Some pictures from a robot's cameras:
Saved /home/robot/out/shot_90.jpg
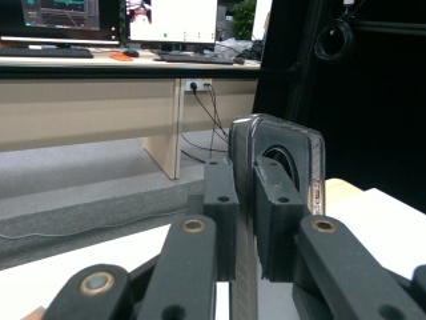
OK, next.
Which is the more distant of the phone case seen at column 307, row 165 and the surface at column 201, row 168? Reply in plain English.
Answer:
The surface at column 201, row 168 is further.
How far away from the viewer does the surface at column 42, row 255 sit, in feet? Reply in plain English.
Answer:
The surface at column 42, row 255 sits about 4.3 feet away.
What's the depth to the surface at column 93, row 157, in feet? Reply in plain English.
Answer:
Depth: 7.0 feet.
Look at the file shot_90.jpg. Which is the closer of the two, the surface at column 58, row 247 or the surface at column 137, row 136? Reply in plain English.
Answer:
The surface at column 58, row 247 is the nearer one.
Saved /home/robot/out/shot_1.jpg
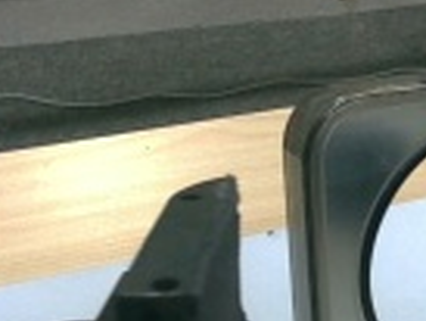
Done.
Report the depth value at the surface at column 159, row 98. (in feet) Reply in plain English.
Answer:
The surface at column 159, row 98 sits about 4.8 feet away.
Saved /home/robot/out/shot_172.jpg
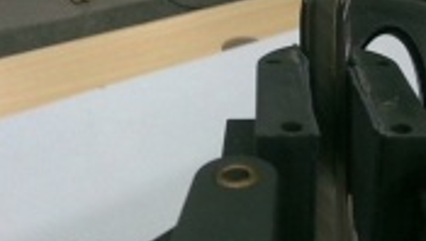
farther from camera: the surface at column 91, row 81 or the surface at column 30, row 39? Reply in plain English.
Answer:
The surface at column 30, row 39 is further away.
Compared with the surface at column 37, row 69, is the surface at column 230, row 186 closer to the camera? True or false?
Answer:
True.
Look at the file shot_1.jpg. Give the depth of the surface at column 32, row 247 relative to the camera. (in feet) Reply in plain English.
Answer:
1.0 feet from the camera.
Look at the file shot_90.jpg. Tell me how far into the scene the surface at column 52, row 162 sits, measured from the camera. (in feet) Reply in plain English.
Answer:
That's 6.7 feet.
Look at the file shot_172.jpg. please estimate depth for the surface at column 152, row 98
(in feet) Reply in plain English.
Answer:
Depth: 1.3 feet.
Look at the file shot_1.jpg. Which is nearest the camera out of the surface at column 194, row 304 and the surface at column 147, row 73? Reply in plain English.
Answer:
The surface at column 194, row 304.
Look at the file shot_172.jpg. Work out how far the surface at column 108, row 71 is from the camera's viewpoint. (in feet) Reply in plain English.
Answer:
The surface at column 108, row 71 sits about 1.5 feet away.
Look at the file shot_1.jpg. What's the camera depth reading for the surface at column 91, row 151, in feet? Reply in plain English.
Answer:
I'd estimate 1.2 feet.
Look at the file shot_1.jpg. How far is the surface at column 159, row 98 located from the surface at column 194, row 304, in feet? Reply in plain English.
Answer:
That's roughly 4.6 feet.
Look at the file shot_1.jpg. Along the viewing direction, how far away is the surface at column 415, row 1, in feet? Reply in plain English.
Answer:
The surface at column 415, row 1 sits about 5.7 feet away.
